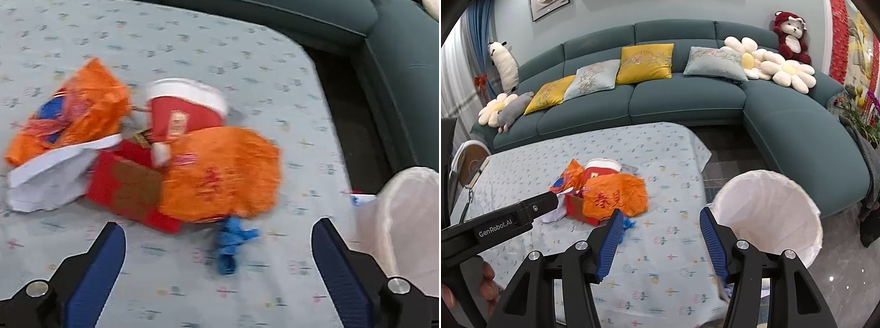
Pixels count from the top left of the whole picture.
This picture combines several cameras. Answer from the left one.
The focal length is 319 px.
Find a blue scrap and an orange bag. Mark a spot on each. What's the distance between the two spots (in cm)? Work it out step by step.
Blue scrap: pixel (234, 245), depth ≈ 27.2 cm
Orange bag: pixel (221, 175), depth ≈ 27.2 cm
Offset across the image ≈ 6.4 cm
Depth offset = 27.2 − 27.2 = 0.0 cm
Total distance = √(offset across the image² + depth offset²) = √(6.4² + 0.0²) = 6.4 cm
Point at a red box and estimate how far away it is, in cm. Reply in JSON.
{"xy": [125, 188], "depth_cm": 26.3}
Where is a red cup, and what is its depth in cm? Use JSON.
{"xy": [184, 110], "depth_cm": 29.2}
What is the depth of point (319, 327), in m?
0.256
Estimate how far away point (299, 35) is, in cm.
99.8
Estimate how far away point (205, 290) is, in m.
0.257
